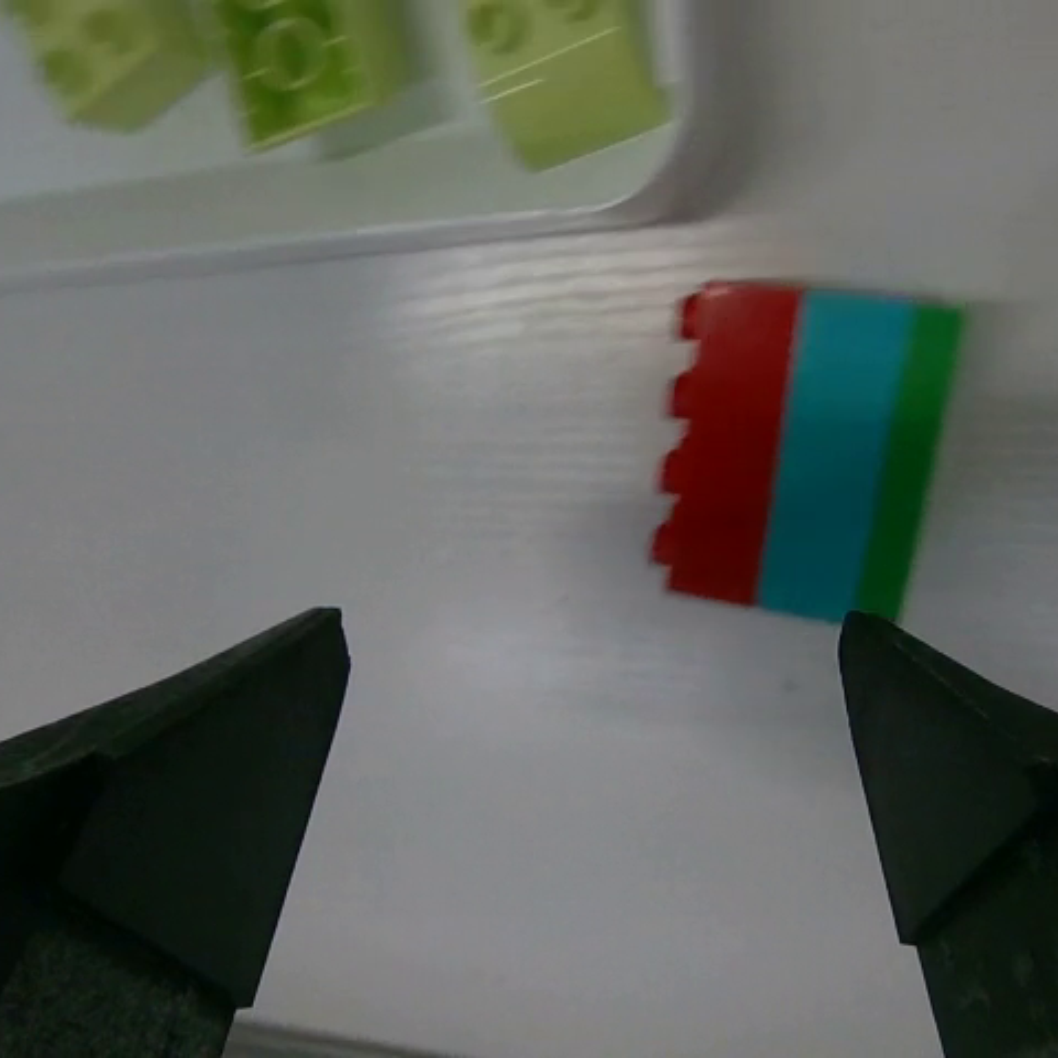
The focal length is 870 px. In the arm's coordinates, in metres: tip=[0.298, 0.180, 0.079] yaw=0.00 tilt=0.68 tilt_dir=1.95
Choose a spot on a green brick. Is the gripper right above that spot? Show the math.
Green brick: pixel (567, 87)
Where the gripper would land: (644, 574)
Error right in the image ~ -0.019 m
Error up in the image ~ 0.096 m
Image right, in the arm's axes = (cos(yaw), sin(yaw)) = (cos(0.00), sin(0.00)) = (1.000, 0.000)
Image up, in the arm's axes = (-sin(yaw), cos(yaw)) = (0.000, 1.000)
Move = error right * image right + error up * image up = -0.019 * (1.000, 0.000) + 0.096 * (0.000, 1.000) = (-0.019, 0.096) m
Target = tip + move = (0.298, 0.180) + (-0.019, 0.096) = (0.279, 0.276) m
Length of the move = sqrt((-0.019)**2 + 0.096**2) = 0.098 m
Lined up (within 0.02 m)? 0.098 >= 0.02, so no
